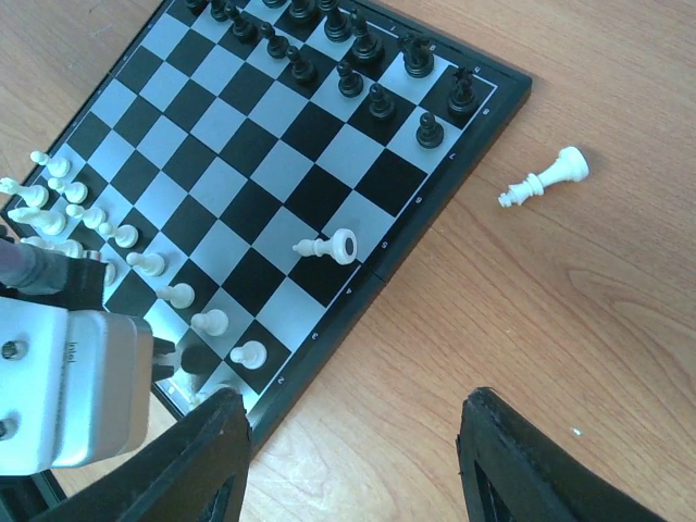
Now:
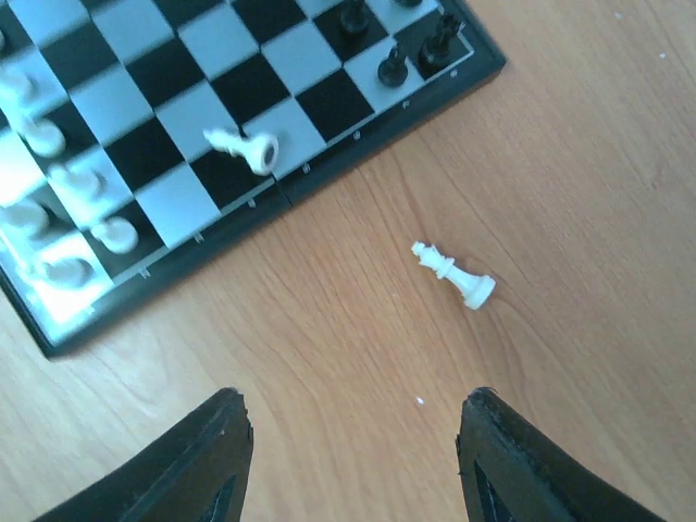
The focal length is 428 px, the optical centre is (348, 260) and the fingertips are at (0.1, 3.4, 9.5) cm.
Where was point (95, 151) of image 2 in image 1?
[216, 292]
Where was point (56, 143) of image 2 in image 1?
[188, 295]
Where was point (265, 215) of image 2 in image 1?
[364, 297]
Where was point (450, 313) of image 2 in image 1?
[573, 332]
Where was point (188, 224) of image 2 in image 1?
[304, 327]
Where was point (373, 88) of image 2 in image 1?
[419, 154]
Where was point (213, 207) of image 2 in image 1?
[319, 305]
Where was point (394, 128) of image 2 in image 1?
[450, 180]
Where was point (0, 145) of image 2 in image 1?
[153, 311]
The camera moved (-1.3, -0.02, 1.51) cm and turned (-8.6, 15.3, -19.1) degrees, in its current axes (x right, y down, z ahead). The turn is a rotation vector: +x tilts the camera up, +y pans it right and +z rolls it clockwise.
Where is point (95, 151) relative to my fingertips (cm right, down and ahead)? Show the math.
Same point in image 1: (216, 292)
Lens distortion: small, but the parallax is too slight for a reliable depth
Depth ≈ 21.5 cm
Right of the camera ≈ -12.9 cm
Down from the camera ≈ -5.5 cm
From the fingertips = (right, down, depth) - fingertips = (-12.9, -5.5, 21.5) - (0.1, 3.4, 9.5) = (-13.0, -8.9, 12.0) cm
If I closed now, would that point be between the fingertips? no
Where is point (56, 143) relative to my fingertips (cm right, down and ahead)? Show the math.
Same point in image 1: (188, 295)
Lens distortion: small
Corrected for the turn = (188, 295) rotated by (8.6, -15.3, 19.1) degrees = (47, 147)
Shift in x = 47 - 56 = -9 px, too small to triangulate
Depth ≈ 20.9 cm
Right of the camera ≈ -14.5 cm
Down from the camera ≈ -5.8 cm
From the fingertips = (right, down, depth) - fingertips = (-14.5, -5.8, 20.9) - (0.1, 3.4, 9.5) = (-14.6, -9.2, 11.4) cm
If I closed now, would that point be between the fingertips? no
